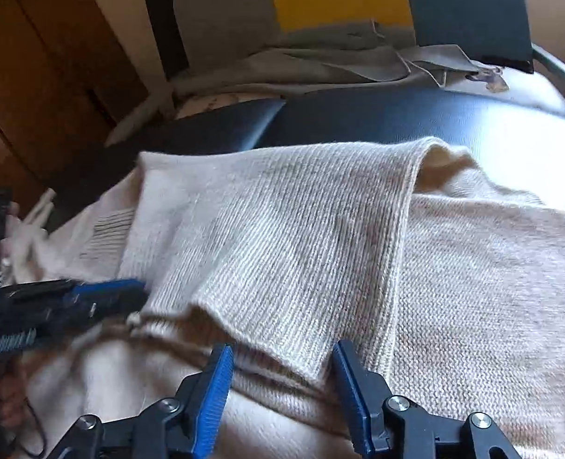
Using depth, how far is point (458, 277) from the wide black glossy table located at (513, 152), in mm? 189 mm
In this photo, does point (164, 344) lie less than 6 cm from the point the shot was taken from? no
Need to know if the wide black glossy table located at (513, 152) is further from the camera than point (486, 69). no
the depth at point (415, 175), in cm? 11.7 cm
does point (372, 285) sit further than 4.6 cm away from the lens yes
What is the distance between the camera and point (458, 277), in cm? 10.5 cm
